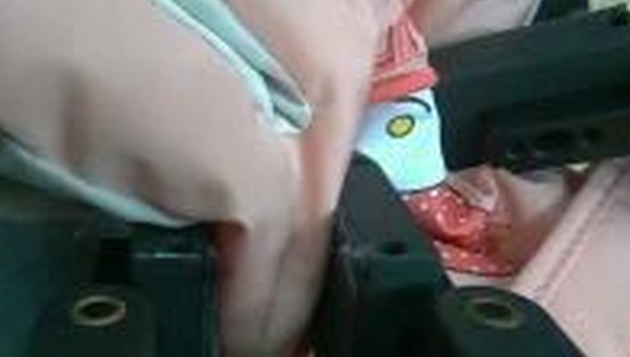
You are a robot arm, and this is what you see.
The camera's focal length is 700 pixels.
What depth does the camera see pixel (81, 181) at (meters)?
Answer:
0.071 m.
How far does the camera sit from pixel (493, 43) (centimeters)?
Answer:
9.5 cm.
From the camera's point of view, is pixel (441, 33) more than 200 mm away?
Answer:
No.
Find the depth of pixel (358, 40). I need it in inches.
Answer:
3.2 in.
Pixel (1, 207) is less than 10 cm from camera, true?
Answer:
Yes.
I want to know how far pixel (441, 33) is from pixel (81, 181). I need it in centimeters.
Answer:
5.6 cm.
